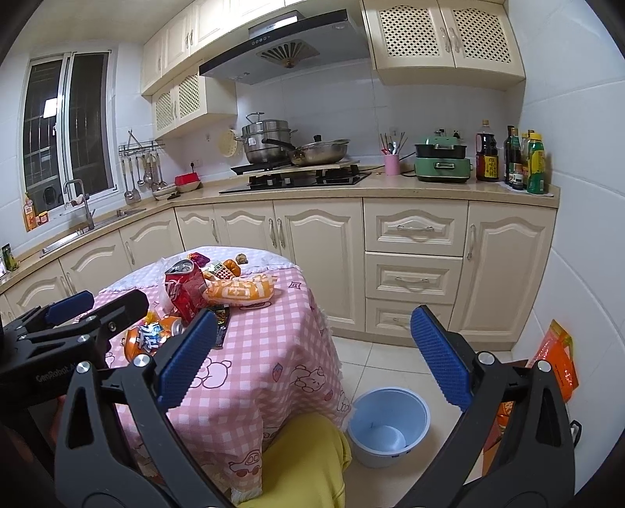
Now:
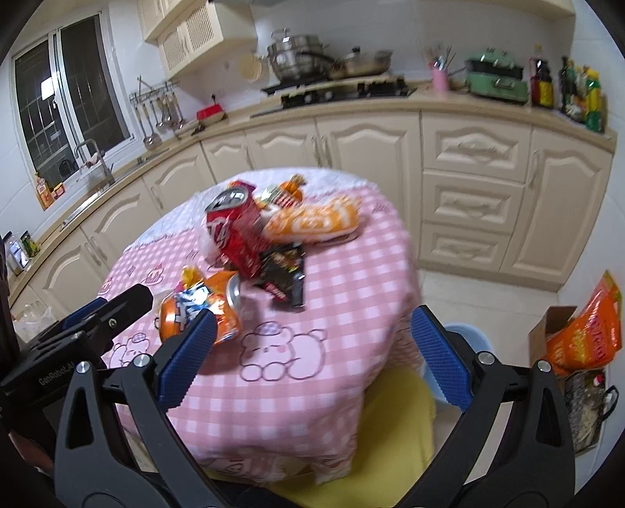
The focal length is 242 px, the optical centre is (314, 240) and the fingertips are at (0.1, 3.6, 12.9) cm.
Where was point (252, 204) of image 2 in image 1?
[198, 273]
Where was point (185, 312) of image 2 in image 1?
[143, 338]
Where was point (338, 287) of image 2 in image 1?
[247, 336]
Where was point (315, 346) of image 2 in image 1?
[223, 370]
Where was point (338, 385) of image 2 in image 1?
[232, 395]
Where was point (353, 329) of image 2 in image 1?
[249, 362]
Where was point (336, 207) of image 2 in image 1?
[256, 282]
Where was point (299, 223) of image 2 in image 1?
[227, 291]
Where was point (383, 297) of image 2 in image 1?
[275, 345]
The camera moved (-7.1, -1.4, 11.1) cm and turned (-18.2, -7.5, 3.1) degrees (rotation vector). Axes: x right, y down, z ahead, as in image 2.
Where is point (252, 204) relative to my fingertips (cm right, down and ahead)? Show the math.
Same point in image 1: (198, 273)
Lens distortion: too large to triangulate
Depth by eye ≈ 28.5 cm
Right of the camera ≈ -7.5 cm
Down from the camera ≈ -4.4 cm
From the fingertips = (right, down, depth) − fingertips = (-7.5, -4.4, 28.5) − (0.1, 3.6, 12.9) = (-7.6, -8.0, 15.6) cm
If I closed now, would that point be between the fingertips? no
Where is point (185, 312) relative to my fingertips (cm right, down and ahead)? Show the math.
Same point in image 1: (143, 338)
Lens distortion: too large to triangulate
Depth by eye ≈ 20.6 cm
Right of the camera ≈ -12.7 cm
Down from the camera ≈ 7.0 cm
From the fingertips = (right, down, depth) − fingertips = (-12.7, 7.0, 20.6) − (0.1, 3.6, 12.9) = (-12.8, 3.4, 7.7) cm
If I closed now, would that point be between the fingertips? no
